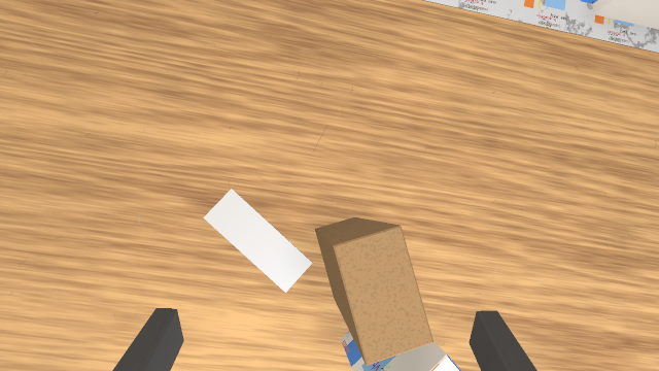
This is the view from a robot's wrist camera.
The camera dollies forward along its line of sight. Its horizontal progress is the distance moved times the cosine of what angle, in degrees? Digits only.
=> 83
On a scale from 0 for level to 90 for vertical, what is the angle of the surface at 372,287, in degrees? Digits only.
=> 0
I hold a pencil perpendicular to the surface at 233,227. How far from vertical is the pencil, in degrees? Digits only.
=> 0
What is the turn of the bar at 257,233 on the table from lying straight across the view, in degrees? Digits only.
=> 43
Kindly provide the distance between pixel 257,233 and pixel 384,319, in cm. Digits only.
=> 15.1
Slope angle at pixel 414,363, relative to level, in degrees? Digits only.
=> 90
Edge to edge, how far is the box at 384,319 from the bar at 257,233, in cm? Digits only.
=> 1.0
